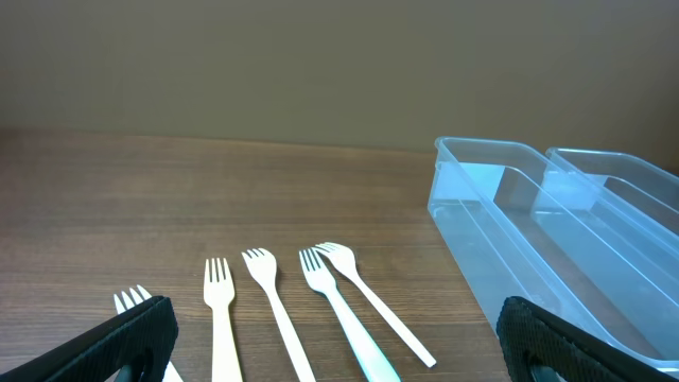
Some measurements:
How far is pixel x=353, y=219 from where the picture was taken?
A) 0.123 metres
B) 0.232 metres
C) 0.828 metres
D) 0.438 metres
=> D) 0.438 metres
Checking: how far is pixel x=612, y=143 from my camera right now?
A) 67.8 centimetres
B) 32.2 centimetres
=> A) 67.8 centimetres
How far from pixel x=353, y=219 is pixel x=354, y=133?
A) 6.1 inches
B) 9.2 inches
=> B) 9.2 inches
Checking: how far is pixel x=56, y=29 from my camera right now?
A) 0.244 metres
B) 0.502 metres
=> B) 0.502 metres
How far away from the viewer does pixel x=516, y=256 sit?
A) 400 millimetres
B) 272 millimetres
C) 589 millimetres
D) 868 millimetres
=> B) 272 millimetres
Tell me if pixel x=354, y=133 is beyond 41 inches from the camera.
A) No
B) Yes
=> A) No
